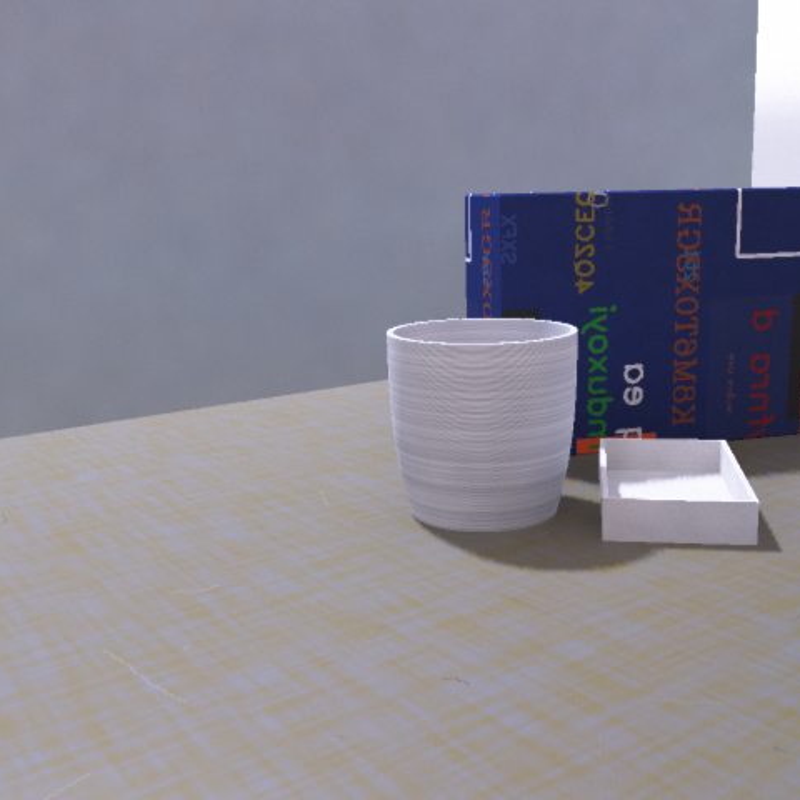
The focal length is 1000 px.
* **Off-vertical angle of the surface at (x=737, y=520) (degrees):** 0
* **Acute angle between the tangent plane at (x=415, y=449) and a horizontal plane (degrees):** 84
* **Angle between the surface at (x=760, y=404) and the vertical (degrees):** 0
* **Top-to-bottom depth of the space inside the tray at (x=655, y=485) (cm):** 1.1
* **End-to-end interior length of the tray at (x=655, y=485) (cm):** 7.0
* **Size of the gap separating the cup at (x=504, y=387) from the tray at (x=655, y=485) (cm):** 1.1
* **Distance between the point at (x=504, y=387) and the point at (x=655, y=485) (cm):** 8.3
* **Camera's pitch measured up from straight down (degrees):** 78
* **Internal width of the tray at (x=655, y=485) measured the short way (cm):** 4.1
